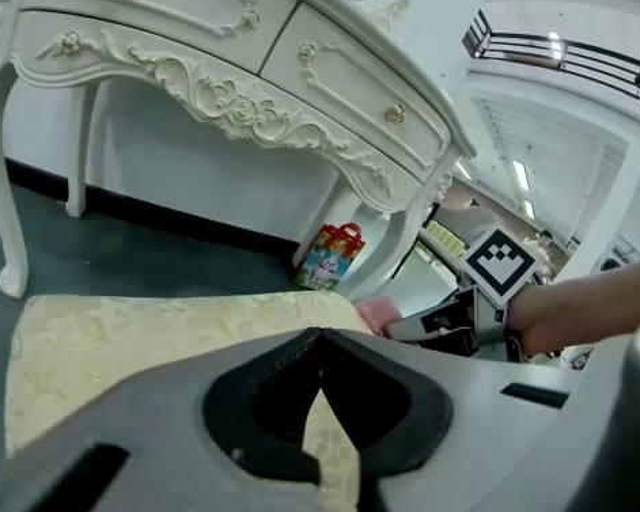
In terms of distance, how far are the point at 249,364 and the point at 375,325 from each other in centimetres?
20.9

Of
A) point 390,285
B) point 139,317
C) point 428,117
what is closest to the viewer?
point 139,317

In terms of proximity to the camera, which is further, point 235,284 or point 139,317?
point 235,284

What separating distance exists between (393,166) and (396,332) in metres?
0.27

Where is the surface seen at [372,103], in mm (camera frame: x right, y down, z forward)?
(83, -229, 254)

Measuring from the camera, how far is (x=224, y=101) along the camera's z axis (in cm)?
20.0

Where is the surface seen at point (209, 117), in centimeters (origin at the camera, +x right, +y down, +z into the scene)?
(-14.5, -17.7, 20.9)

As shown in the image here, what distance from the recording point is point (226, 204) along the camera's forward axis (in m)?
0.72

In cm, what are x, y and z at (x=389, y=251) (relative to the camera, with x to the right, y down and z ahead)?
(18.2, -0.8, 52.2)

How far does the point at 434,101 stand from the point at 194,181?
0.74 meters

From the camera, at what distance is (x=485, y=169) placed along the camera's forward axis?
3.97 meters

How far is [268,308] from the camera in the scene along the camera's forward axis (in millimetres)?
193

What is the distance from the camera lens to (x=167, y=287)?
567 millimetres

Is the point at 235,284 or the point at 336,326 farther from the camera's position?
the point at 235,284

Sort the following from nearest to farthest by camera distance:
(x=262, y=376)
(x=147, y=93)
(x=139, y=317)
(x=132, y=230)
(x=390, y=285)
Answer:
(x=262, y=376) < (x=139, y=317) < (x=147, y=93) < (x=132, y=230) < (x=390, y=285)

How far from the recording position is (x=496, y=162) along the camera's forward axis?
336.2cm

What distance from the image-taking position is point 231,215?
30.11 inches

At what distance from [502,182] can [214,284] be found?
20.303ft

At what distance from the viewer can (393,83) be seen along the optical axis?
236 mm

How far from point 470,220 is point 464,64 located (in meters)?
2.71

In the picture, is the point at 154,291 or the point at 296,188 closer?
the point at 154,291

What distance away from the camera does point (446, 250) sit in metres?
0.98

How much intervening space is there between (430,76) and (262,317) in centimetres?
40.4
